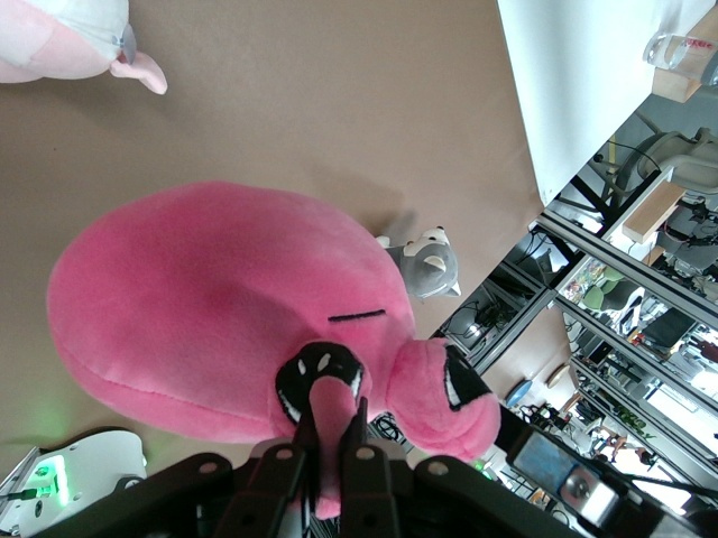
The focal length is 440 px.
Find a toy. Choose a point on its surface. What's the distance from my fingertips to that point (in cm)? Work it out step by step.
Where the fingertips would meet: at (335, 438), depth ~ 16.4 cm
Toy: at (201, 315), depth ~ 17.4 cm
Forward = object depth - fingertip depth = 17.4 - 16.4 = 1.0 cm
Right of the fingertips ~ -5.4 cm
Down from the fingertips ~ -4.6 cm
Total distance = sqrt(forward**2 + right**2 + down**2) = sqrt(1.0**2 + (-5.4)**2 + (-4.6)**2) = 7.2 cm
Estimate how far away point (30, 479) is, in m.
0.58
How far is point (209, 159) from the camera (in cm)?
53.8
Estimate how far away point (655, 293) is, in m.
1.08
